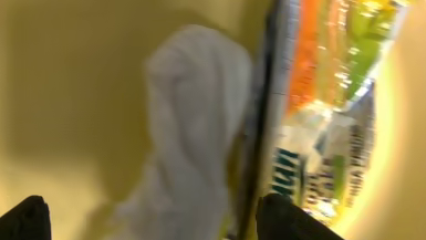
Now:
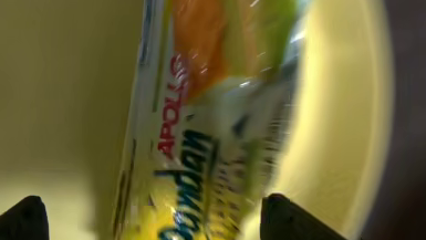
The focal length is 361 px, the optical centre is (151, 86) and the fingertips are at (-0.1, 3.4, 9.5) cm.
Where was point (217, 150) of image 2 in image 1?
[304, 166]
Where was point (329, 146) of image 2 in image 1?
[404, 190]
